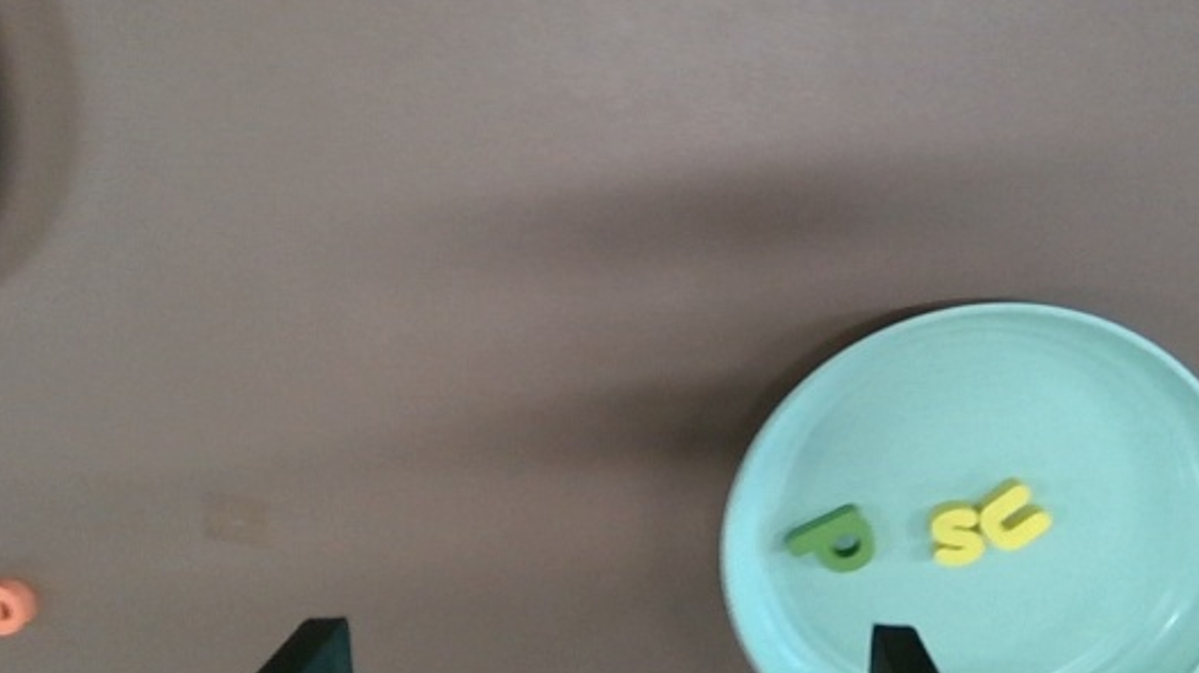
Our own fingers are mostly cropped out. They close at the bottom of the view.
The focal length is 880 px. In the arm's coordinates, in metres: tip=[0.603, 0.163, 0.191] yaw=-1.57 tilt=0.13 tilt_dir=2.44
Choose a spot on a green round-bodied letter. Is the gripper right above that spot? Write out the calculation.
Green round-bodied letter: at (831, 539)
Where the gripper would land: (684, 373)
Offset right in the picture ≈ 0.059 m
Offset up in the picture ≈ -0.066 m
Picture right, in the arm's axes = (cos(yaw), sin(yaw)) = (cos(-1.57), sin(-1.57)) = (0.001, -1.000)
Picture up, in the arm's axes = (-sin(yaw), cos(yaw)) = (1.000, 0.001)
Move = offset right * picture right + offset up * picture up = 0.059 * (0.001, -1.000) + (-0.066) * (1.000, 0.001) = (-0.066, -0.059) m
New position = tip + move = (0.603, 0.163) + (-0.066, -0.059) = (0.537, 0.104) m
Length of the move = sqrt((-0.066)^2 + (-0.059)^2) = 0.089 m
Lined up (within 0.02 m)? 0.089 >= 0.02, so no
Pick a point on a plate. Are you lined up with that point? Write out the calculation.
Plate: at (1125, 437)
Where the gripper would land: (684, 373)
Offset right in the picture ≈ 0.170 m
Offset up in the picture ≈ -0.023 m
Picture right, in the arm's axes = (cos(yaw), sin(yaw)) = (cos(-1.57), sin(-1.57)) = (0.001, -1.000)
Picture up, in the arm's axes = (-sin(yaw), cos(yaw)) = (1.000, 0.001)
Move = offset right * picture right + offset up * picture up = 0.170 * (0.001, -1.000) + (-0.023) * (1.000, 0.001) = (-0.023, -0.170) m
New position = tip + move = (0.603, 0.163) + (-0.023, -0.170) = (0.580, -0.007) m
Length of the move = sqrt((-0.023)^2 + (-0.170)^2) = 0.172 m
Lined up (within 0.02 m)? 0.172 >= 0.02, so no
